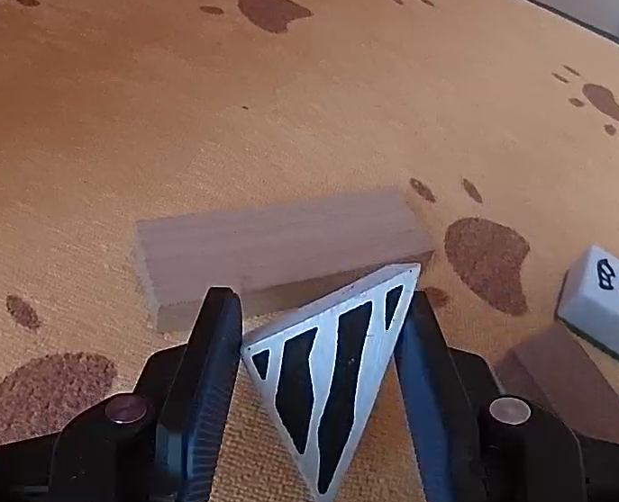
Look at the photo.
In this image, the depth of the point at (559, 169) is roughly 0.248 metres.
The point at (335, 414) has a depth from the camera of 0.111 metres.
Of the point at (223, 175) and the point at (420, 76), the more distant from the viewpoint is the point at (420, 76).
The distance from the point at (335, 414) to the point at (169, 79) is 0.159 metres.
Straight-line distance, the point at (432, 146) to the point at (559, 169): 0.070 metres.
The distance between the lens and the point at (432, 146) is 0.232 metres.
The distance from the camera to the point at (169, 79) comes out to 0.215 metres.
